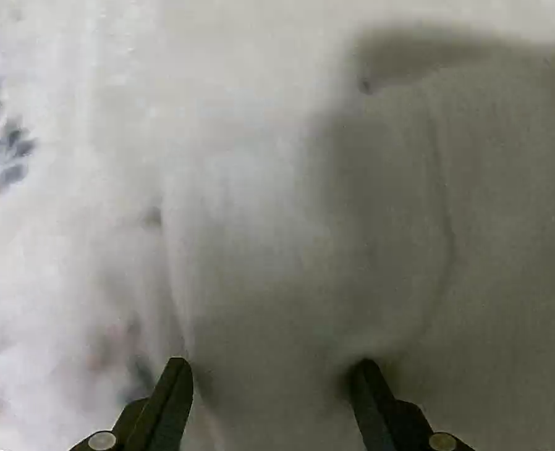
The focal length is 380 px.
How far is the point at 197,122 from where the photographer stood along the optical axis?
0.14m

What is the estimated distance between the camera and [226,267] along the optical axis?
0.419 ft

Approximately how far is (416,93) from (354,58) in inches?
0.99

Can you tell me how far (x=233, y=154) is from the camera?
132mm

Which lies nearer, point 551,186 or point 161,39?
point 551,186

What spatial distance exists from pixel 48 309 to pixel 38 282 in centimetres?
1.5

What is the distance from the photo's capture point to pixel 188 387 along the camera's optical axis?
0.11 metres

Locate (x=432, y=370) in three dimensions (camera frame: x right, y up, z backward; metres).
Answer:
(0.048, -0.044, -0.103)

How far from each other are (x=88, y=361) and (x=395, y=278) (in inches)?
5.33

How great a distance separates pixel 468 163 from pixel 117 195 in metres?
0.13

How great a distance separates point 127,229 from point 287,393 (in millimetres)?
89

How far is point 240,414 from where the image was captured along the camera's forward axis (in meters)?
0.12

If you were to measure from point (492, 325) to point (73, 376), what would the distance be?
0.18m

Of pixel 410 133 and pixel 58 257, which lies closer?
pixel 410 133

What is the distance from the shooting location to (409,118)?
113 mm

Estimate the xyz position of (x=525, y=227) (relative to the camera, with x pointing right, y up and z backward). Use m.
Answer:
(0.075, 0.001, -0.098)

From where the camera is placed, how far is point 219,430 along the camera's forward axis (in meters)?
0.12

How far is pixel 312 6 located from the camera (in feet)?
0.42

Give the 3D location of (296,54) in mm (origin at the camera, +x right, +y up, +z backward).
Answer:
(7, 63, -129)

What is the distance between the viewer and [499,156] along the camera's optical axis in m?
0.10

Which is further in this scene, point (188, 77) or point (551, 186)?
point (188, 77)
